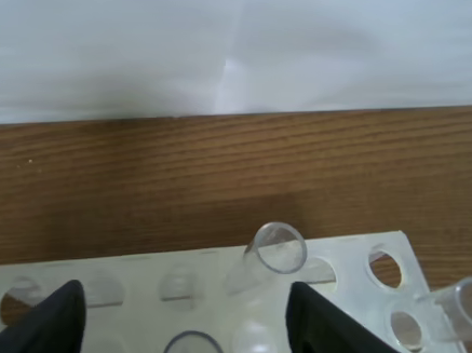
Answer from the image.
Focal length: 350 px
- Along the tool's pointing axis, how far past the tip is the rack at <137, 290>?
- 0.034 meters.
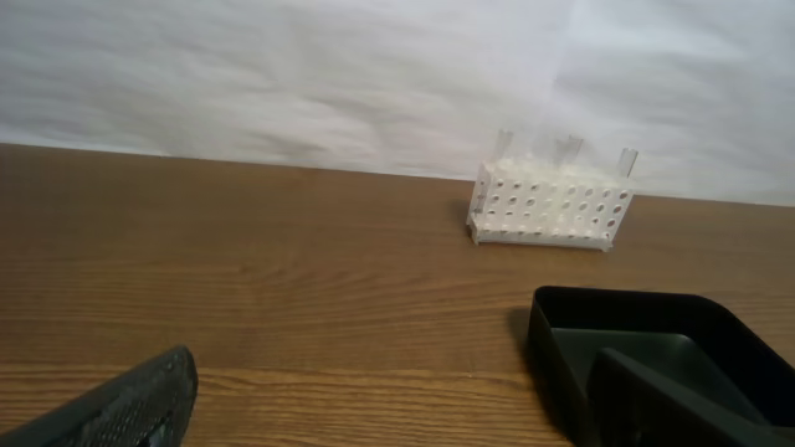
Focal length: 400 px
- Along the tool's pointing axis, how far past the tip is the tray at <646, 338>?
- 0.223 meters.
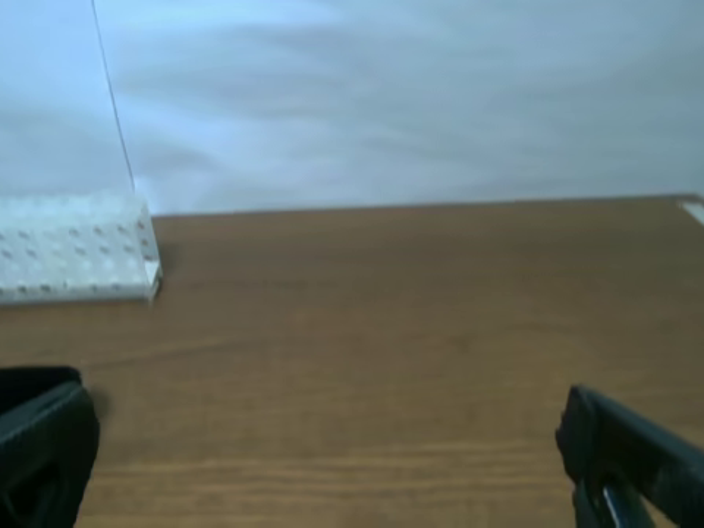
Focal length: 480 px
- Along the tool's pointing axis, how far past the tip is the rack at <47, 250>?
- 0.294 meters.
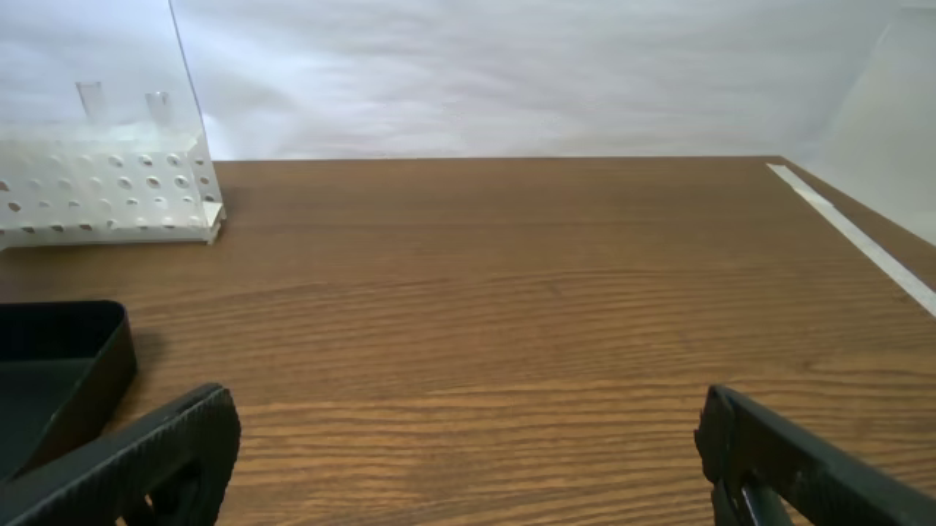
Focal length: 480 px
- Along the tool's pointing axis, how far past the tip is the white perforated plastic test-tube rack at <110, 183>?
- 0.281 meters.
